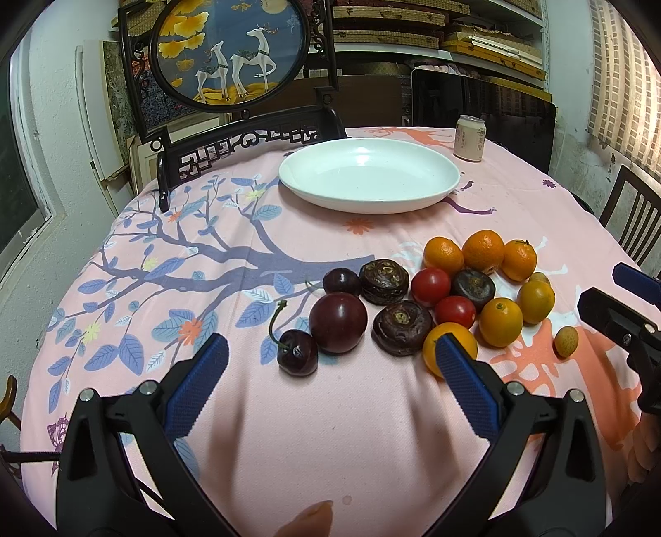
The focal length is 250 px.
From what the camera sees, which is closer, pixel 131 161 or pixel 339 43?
pixel 339 43

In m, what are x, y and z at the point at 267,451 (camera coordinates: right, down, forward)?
(-0.038, 0.114, 0.118)

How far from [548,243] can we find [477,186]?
15.0cm

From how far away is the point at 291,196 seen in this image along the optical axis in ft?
1.083

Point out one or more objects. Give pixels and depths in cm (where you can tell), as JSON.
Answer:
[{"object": "dark plum", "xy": [337, 321], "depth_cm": 15.5}, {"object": "dark carved chair", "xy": [248, 140], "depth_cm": 44.2}, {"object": "framed deer screen", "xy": [231, 50]}, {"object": "empty white plate", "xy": [369, 175], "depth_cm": 36.8}]

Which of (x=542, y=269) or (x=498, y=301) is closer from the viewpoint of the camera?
(x=498, y=301)

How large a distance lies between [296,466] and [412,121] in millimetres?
1316

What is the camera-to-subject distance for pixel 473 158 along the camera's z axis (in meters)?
0.429

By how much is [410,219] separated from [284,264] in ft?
0.500

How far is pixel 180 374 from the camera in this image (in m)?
0.073

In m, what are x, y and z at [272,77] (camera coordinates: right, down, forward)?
(-0.112, -0.354, 0.384)

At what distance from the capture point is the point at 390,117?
41.91 inches

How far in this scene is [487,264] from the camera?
0.193 m

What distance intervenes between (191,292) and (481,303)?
0.842 feet

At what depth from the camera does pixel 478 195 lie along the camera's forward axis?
32.1 centimetres

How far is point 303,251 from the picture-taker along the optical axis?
9.84 inches

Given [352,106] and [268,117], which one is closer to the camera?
[268,117]

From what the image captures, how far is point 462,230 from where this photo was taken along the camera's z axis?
26.6cm
